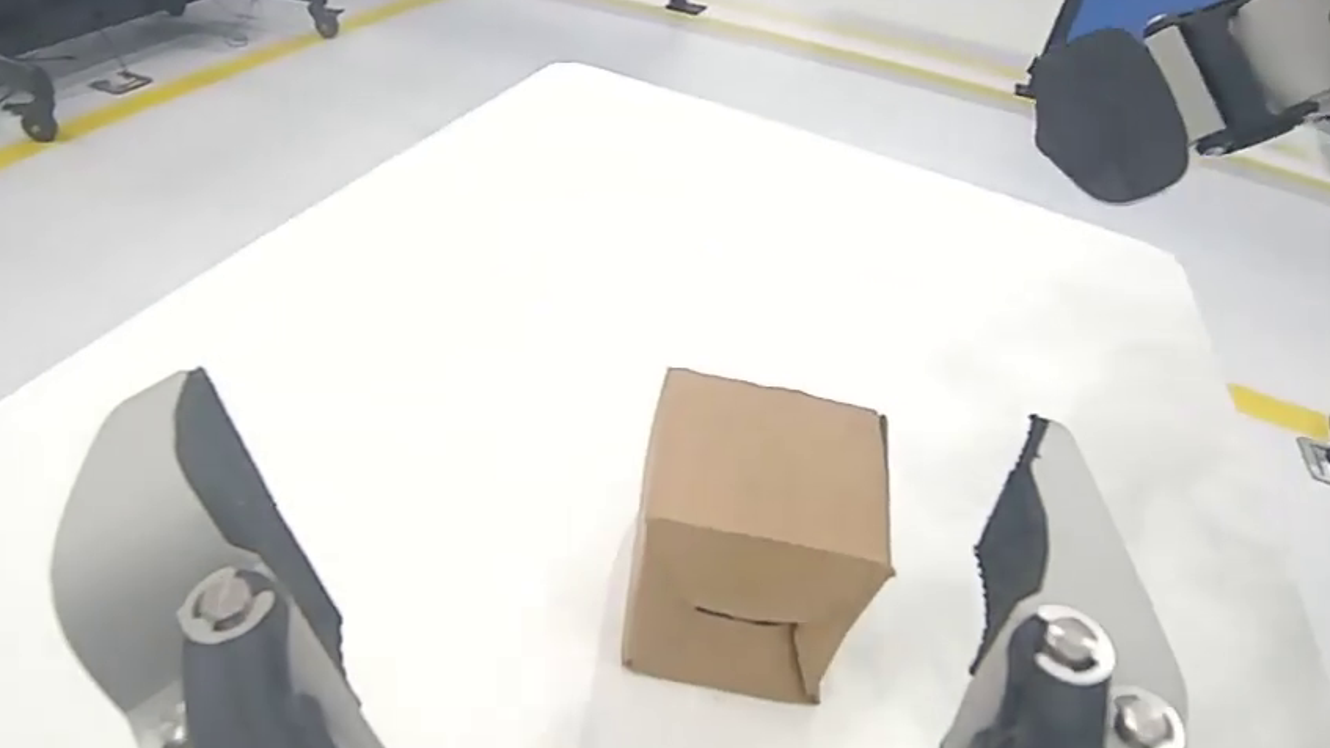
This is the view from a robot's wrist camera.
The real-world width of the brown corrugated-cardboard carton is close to 3.1 inches.
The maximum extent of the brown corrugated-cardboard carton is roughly 4.4 inches.
